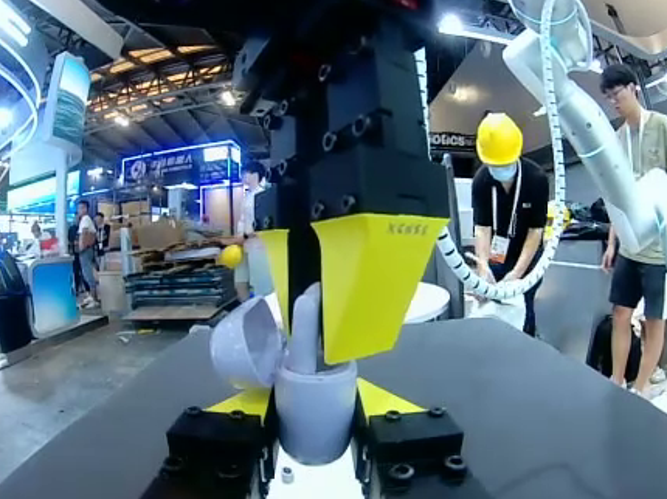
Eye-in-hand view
Prompt: Let me check the distance from the point at (x=51, y=329) to the point at (x=45, y=278). Give it in metres.
Response: 0.47 m

Prompt: What is the true 3D distance from the point at (x=162, y=301) to the point at (x=239, y=171), in metres?
Response: 3.16 m

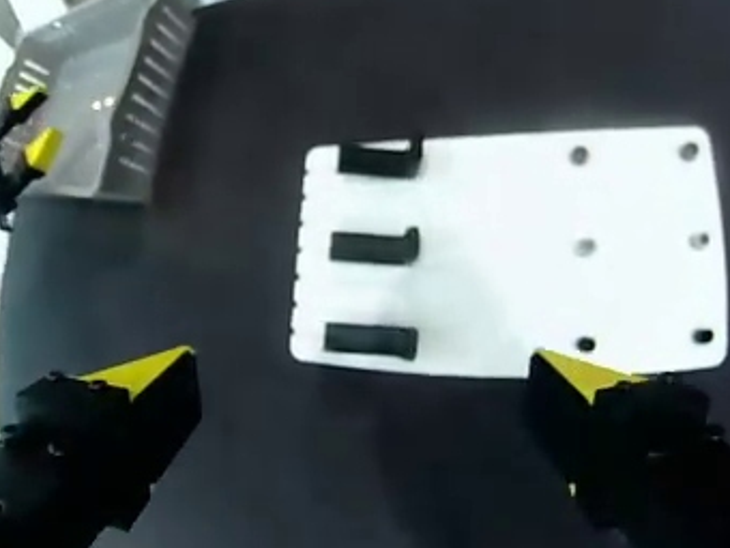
Prompt: Let me check the distance from the point at (x=424, y=306) to the point at (x=494, y=162). Give it in metres.
Response: 0.11 m

Prompt: What is the true 3D distance from the point at (x=720, y=314) to the point at (x=297, y=390), in metres?
Response: 0.29 m

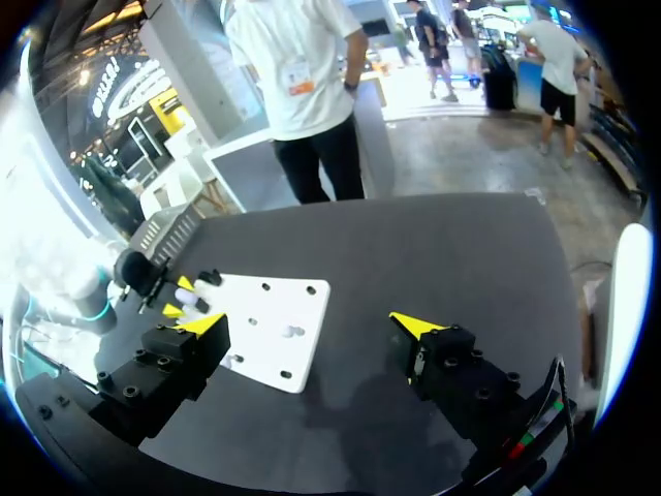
Prompt: Let me check the distance from the point at (x=428, y=85) to the point at (x=466, y=148). Give it in metres.
Response: 1.55 m

Prompt: What is the true 3D distance from the point at (x=323, y=357) to the point at (x=279, y=378), in metres?
Response: 0.06 m

